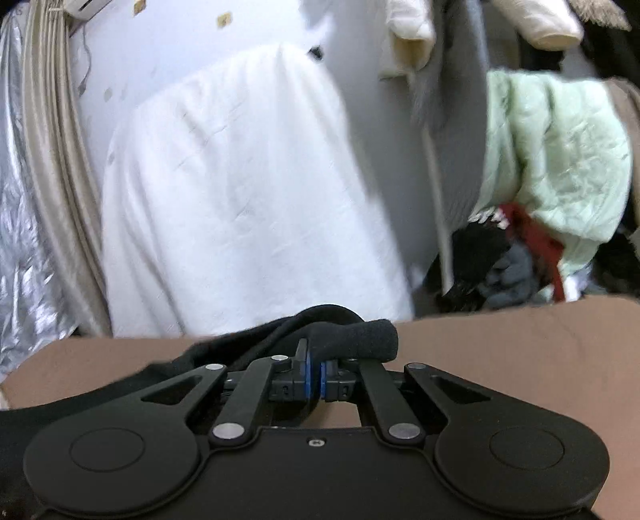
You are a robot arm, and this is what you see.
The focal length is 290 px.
Of the spot at pixel (413,334) and the spot at pixel (227,80), the one with the larger depth is the spot at pixel (227,80).
In this image, the depth of the spot at pixel (131,187) is roughly 62 centimetres.
The z-distance from the camera to the spot at pixel (187,198) is 59 centimetres.
The spot at pixel (188,304) is farther from the camera than the spot at pixel (394,387) by 53 centimetres.
The camera is separated from the spot at pixel (135,319) by 72 centimetres.
The spot at pixel (131,187) lies at a distance from the spot at pixel (413,334) of about 70 centimetres.
